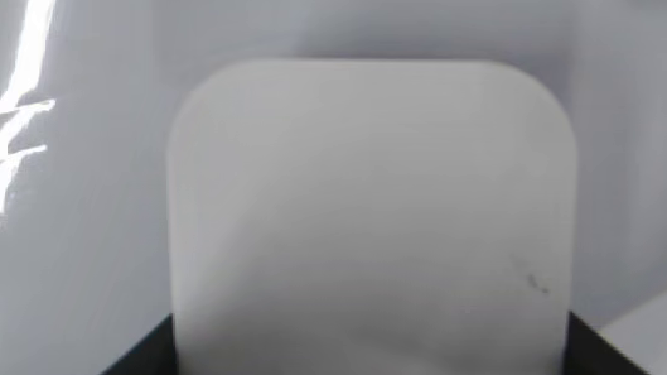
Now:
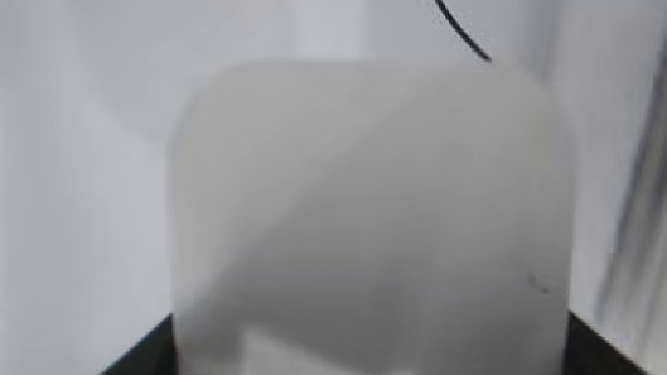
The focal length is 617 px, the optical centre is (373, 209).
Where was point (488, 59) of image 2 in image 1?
out of view
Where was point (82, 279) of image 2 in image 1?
out of view
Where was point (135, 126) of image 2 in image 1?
out of view
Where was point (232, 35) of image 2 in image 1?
out of view
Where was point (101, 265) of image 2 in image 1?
out of view
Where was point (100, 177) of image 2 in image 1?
out of view
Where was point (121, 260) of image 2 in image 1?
out of view
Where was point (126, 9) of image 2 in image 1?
out of view
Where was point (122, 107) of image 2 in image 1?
out of view
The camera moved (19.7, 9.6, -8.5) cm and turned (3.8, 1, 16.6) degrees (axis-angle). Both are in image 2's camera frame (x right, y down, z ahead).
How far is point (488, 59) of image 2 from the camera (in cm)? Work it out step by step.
Same point in image 1: out of view, so can't triangulate
Depth: about 21.9 cm
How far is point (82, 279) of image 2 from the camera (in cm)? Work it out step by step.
Same point in image 1: out of view, so can't triangulate
Depth: about 23.9 cm
